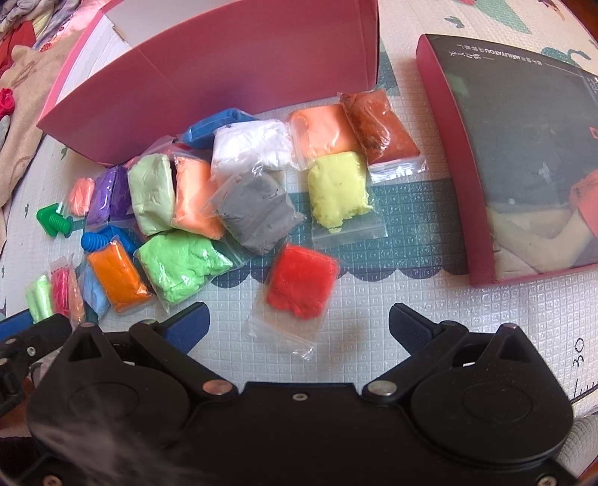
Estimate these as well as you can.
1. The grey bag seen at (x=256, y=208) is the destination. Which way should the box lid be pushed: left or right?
left
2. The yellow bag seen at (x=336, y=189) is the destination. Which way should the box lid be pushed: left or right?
left
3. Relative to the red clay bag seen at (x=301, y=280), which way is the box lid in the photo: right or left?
right
